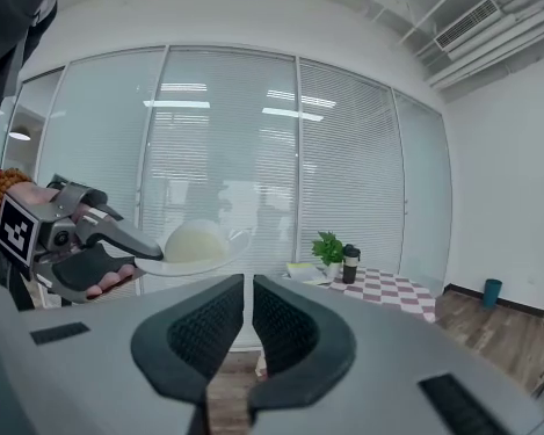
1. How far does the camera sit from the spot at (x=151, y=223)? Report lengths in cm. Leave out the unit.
96.4
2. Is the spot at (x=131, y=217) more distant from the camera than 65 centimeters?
yep
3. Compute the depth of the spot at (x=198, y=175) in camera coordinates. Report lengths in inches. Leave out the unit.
39.9
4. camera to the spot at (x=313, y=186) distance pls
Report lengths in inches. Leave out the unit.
47.1
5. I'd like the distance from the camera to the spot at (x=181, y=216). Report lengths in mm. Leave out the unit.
1009
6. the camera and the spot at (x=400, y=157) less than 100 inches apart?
yep
